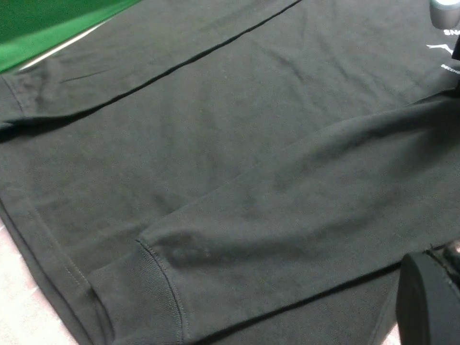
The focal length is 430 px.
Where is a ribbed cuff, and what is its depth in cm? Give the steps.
Position in the image: (130, 283)
Opposite edges: (105, 311), (171, 289)
Apparent size = sqrt((171 - 105)**2 + (311 - 289)**2) = 70 px
Actual size ~ 5.2 cm
Depth = focal length * actual size / apparent size = 430 * 5.2 / 70 = 31.9 cm
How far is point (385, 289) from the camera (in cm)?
33.2
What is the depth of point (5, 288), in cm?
36.1
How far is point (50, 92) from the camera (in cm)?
49.4
